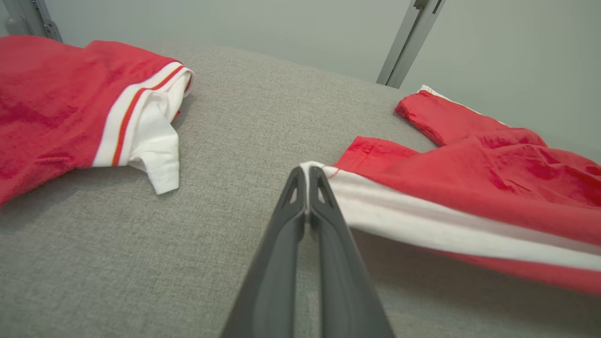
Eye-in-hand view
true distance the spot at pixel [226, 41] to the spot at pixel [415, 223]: 678 mm
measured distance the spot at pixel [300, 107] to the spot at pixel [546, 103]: 876 mm
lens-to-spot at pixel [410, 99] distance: 299 mm
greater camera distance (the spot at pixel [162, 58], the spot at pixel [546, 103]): The spot at pixel [546, 103]
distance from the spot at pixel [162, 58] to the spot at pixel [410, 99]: 287 mm
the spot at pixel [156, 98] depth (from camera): 171 mm
